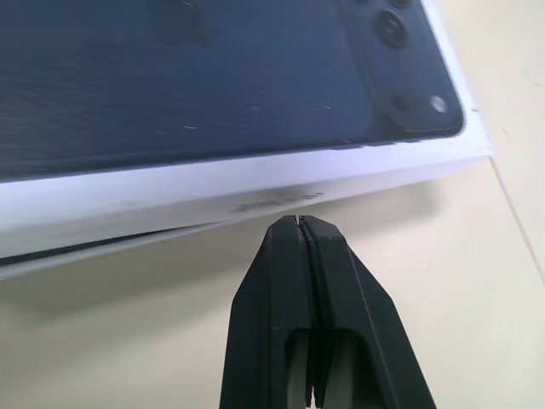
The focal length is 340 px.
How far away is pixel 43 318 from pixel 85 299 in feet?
0.040

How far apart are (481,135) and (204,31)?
4.95 inches

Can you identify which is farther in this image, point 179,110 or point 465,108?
point 465,108

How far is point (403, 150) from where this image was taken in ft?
0.396

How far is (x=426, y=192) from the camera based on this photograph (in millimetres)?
184

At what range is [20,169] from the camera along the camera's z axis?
0.068m

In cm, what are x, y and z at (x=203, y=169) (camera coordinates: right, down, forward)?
(-1.6, -0.9, 8.3)

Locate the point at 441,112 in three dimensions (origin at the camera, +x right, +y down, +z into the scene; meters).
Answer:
(0.070, -0.037, 0.135)

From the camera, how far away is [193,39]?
90 mm

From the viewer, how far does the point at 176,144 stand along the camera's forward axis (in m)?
0.082

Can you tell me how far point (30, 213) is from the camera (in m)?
0.067

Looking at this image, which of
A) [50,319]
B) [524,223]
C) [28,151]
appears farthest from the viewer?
[524,223]

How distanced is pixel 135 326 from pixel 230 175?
6.0cm

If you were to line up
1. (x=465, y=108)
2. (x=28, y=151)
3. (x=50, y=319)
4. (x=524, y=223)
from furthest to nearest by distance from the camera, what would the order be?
(x=524, y=223)
(x=465, y=108)
(x=50, y=319)
(x=28, y=151)

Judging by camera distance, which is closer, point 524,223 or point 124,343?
point 124,343

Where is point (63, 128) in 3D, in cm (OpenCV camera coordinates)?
(-4.5, -1.7, 7.3)

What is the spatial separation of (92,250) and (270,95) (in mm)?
70

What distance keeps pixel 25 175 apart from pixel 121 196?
19 millimetres

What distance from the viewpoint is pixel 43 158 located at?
69 millimetres

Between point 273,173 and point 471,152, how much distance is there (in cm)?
9.7

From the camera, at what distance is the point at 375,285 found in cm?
6.8

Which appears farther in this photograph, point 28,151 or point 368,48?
point 368,48

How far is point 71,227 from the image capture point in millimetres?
74
